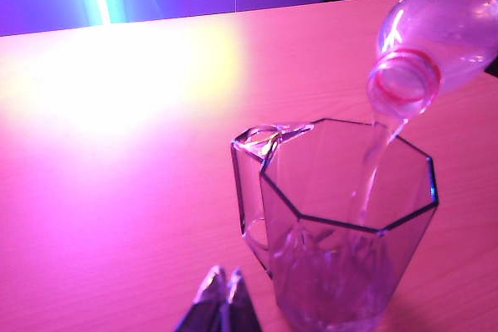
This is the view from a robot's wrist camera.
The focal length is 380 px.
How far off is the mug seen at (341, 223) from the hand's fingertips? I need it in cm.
6.6 centimetres.
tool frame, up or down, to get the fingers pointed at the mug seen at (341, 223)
Down.
